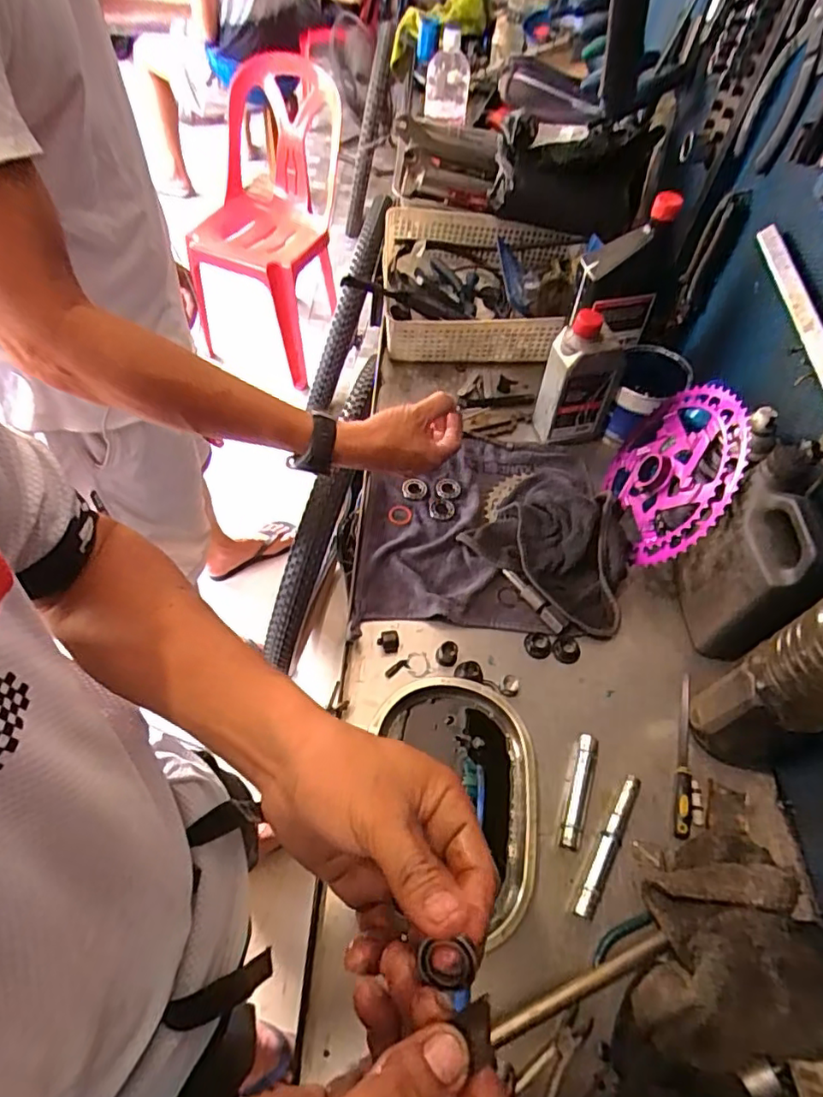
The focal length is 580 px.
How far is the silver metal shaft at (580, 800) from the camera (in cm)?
53.4
